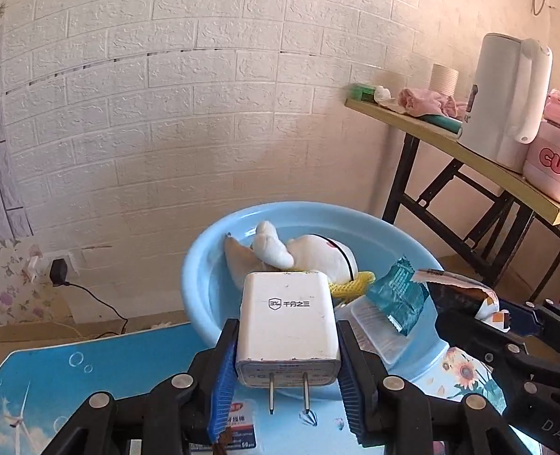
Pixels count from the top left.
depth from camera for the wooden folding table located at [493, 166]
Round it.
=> Around 33 centimetres.
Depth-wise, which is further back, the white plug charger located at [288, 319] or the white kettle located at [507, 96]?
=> The white kettle.
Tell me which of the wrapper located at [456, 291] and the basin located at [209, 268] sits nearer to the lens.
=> The wrapper.
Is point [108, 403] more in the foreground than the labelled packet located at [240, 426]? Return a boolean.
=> True
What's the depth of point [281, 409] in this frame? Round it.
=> Around 22 centimetres.
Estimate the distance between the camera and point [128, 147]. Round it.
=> Around 58 centimetres.
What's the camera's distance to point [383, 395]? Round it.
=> Around 7 centimetres.
